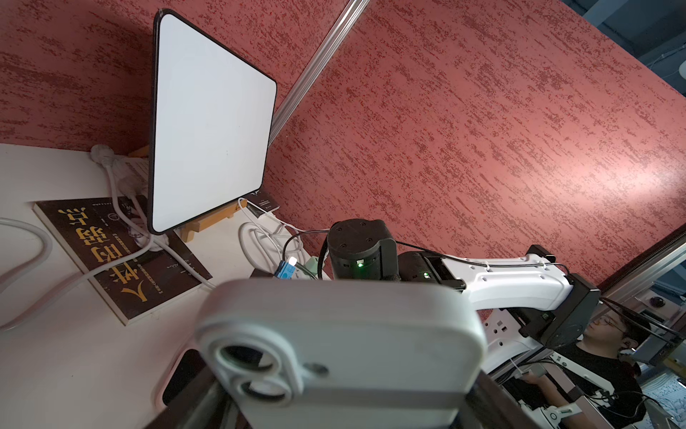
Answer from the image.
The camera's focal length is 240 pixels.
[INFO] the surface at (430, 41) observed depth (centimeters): 69.0
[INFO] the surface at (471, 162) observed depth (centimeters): 69.5
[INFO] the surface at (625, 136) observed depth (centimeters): 59.2
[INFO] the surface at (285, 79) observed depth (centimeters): 73.5
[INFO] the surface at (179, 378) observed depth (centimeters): 30.6
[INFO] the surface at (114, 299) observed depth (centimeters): 31.7
